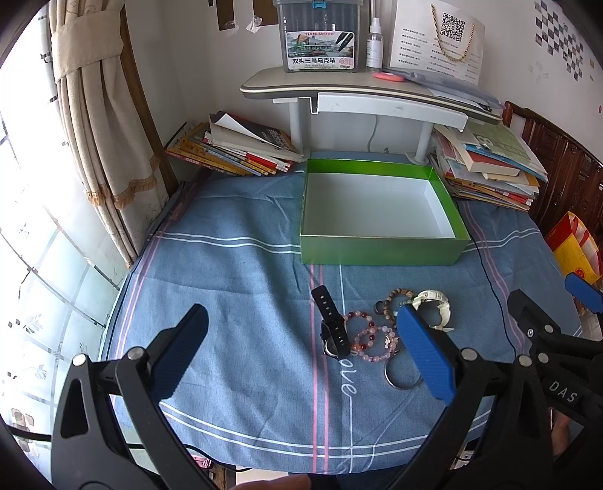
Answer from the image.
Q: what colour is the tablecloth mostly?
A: it's mostly blue.
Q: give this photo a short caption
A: bracelets and an open box on a table
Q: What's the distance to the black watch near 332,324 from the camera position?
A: approx. 9.5 inches
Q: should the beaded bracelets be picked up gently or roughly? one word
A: gently
